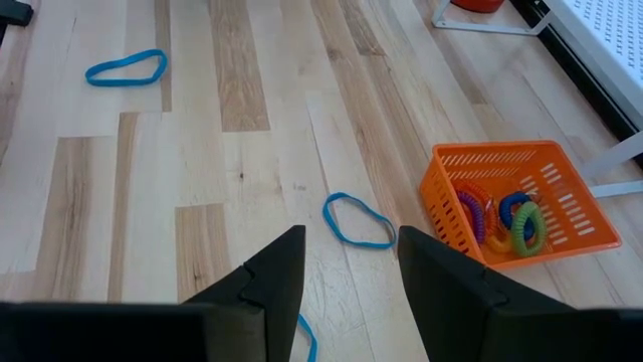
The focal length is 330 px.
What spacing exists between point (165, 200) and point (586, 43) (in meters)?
0.397

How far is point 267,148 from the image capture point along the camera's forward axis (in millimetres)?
313

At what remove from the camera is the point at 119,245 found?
238 mm

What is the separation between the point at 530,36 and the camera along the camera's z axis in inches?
21.89

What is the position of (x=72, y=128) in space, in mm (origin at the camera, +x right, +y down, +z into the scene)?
(-211, -47, 275)

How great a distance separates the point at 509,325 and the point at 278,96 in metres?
0.328

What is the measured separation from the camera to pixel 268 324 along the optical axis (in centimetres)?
6.4

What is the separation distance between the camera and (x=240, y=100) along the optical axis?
1.093 ft

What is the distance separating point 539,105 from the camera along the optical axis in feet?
1.510

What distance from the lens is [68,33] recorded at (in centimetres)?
32.3

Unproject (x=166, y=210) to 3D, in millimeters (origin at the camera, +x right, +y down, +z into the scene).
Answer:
(-124, 21, 259)

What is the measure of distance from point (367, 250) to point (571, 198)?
0.695ft

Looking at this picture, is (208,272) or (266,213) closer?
(208,272)

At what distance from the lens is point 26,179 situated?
24.5 centimetres

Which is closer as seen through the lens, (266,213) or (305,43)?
(266,213)

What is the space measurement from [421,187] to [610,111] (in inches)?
14.64

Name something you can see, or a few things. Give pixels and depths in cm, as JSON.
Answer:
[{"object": "orange tray", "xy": [522, 206], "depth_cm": 30.5}]

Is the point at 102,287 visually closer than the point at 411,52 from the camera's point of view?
Yes
